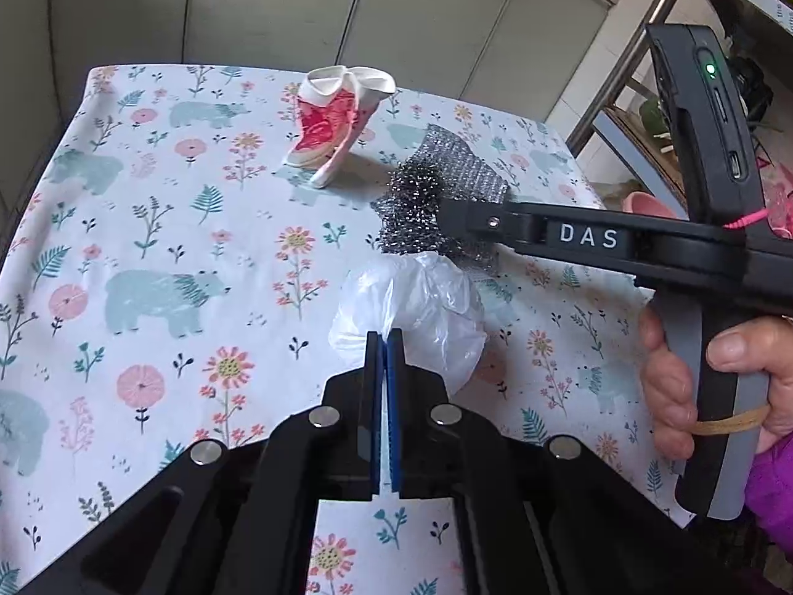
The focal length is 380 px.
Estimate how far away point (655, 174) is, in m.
0.50
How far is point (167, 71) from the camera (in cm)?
26.8
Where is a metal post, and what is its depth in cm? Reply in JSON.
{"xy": [615, 76], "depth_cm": 56.0}
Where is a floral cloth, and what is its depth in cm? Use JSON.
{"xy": [173, 271], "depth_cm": 17.4}
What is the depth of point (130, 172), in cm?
20.3
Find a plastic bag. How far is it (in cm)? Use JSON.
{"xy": [423, 296], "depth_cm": 13.6}
